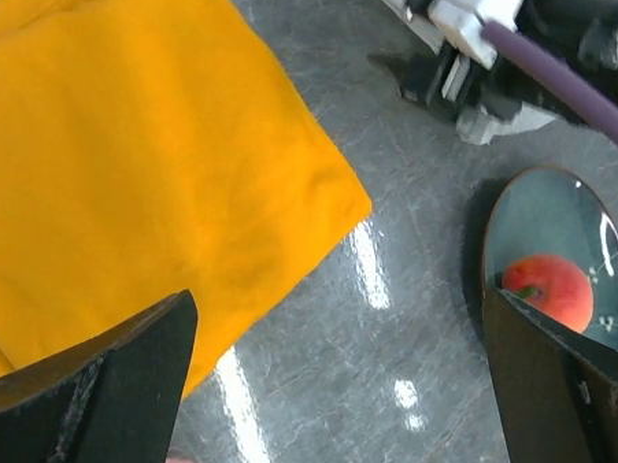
> Next: point (561, 128) or point (548, 303), which is closer to the camera?
Options: point (561, 128) | point (548, 303)
point (548, 303)
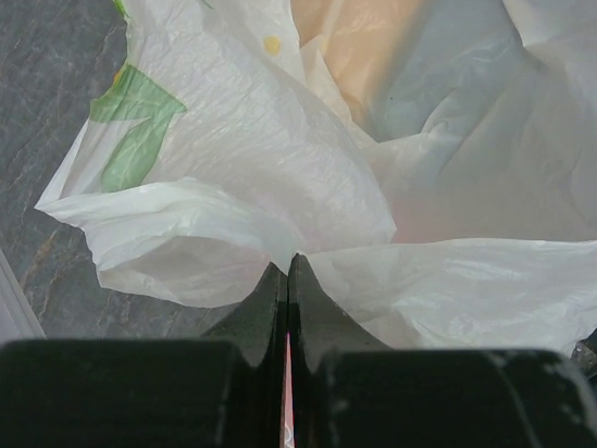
> Next: point (586, 125) or point (238, 72), which is closer to the camera?
Options: point (238, 72) | point (586, 125)
point (238, 72)
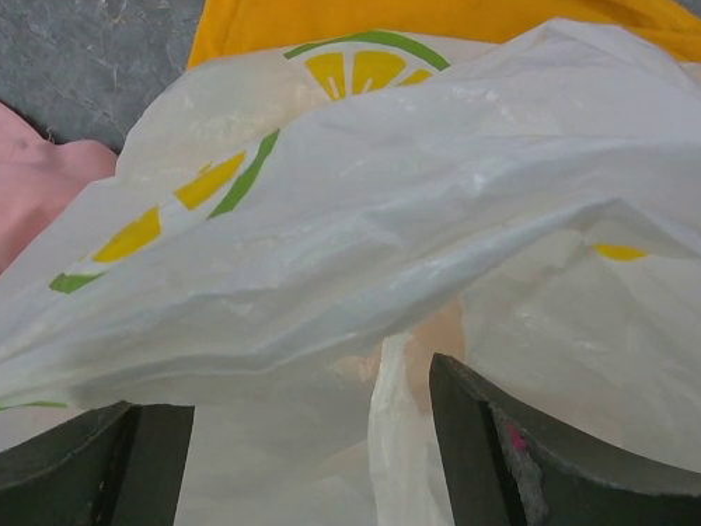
> Next: point (304, 455) or point (97, 41), which is closer to the camera?
Options: point (304, 455) | point (97, 41)
point (304, 455)
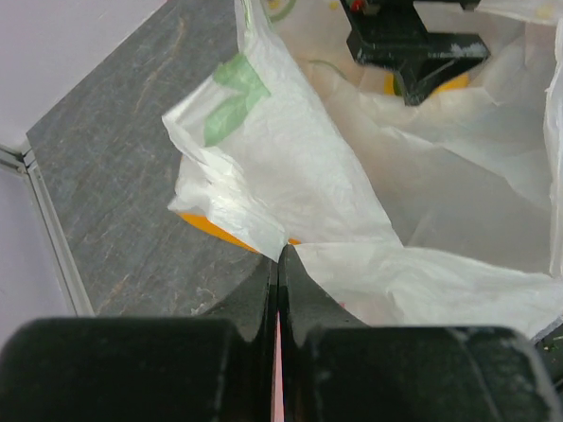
> Next: point (277, 131) or point (336, 268), which is closer to the camera?
Options: point (277, 131) | point (336, 268)
point (336, 268)
